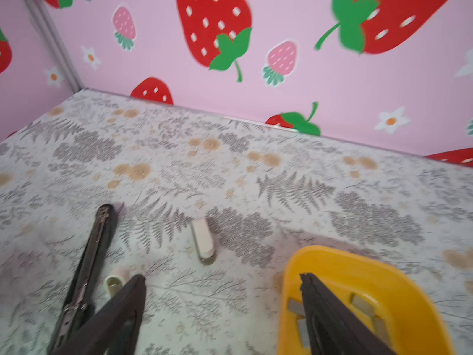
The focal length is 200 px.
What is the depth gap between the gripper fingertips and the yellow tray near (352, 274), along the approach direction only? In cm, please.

11.8 cm

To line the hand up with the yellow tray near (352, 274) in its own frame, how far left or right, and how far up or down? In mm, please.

right: 176 mm and down: 148 mm

